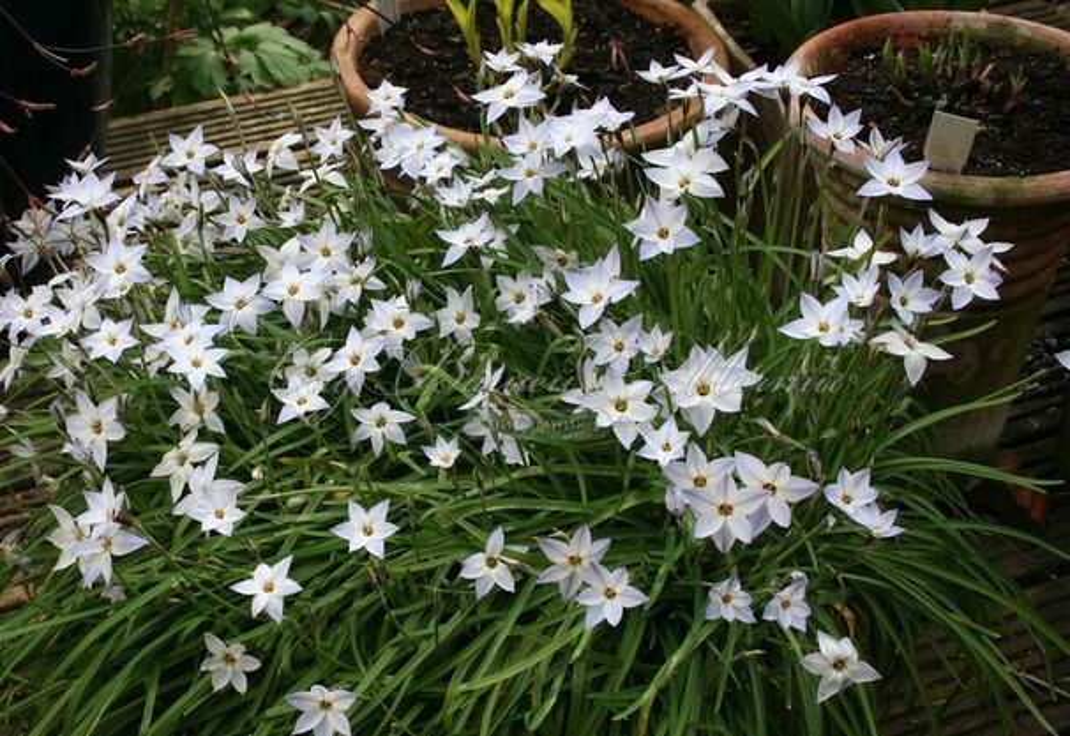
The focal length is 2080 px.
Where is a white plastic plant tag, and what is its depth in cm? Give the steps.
Pixel: (949, 142)
Edges: (943, 170), (956, 115)
Apparent size = sqrt((956 - 943)^2 + (170 - 115)^2) = 57 px
True size: about 4.2 cm
Distance from the camera = focal length * true size / apparent size = 2080 * 4.2 / 57 = 153.3 cm
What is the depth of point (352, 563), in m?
1.382
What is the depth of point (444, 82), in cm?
189.9
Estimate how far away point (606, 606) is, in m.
1.280
